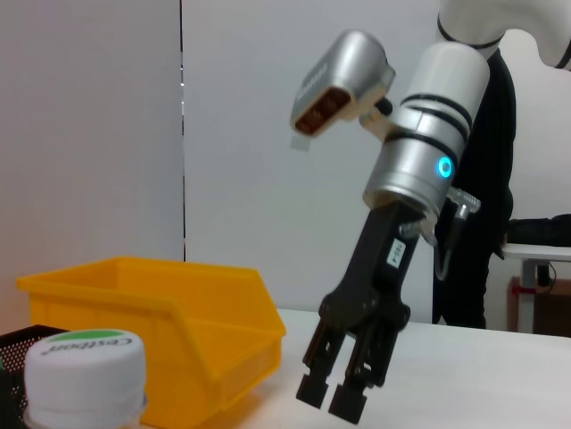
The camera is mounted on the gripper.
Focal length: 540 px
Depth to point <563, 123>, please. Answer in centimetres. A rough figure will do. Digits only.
265
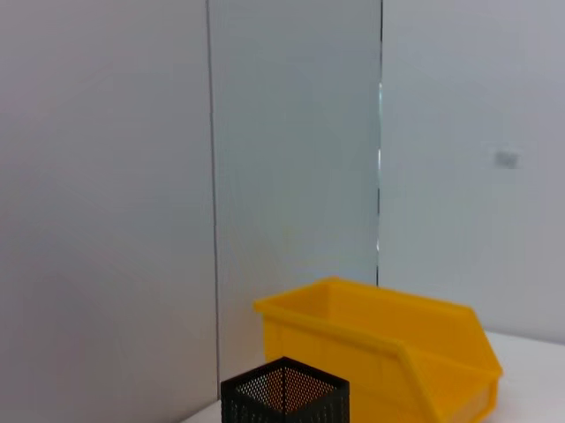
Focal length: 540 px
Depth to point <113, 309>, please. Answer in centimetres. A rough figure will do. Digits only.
50
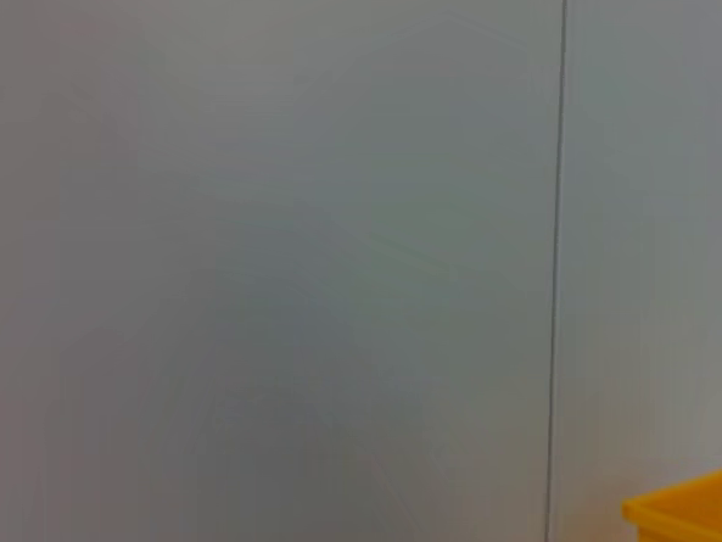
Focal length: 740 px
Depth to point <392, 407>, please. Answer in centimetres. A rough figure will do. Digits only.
39
